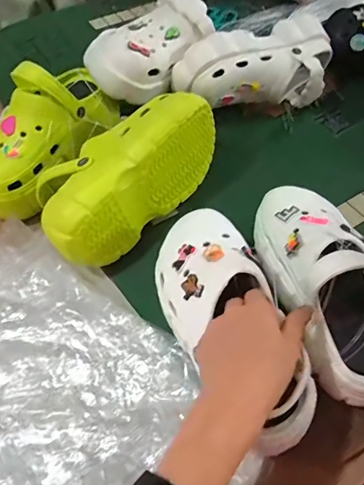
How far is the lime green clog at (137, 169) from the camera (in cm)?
51.1
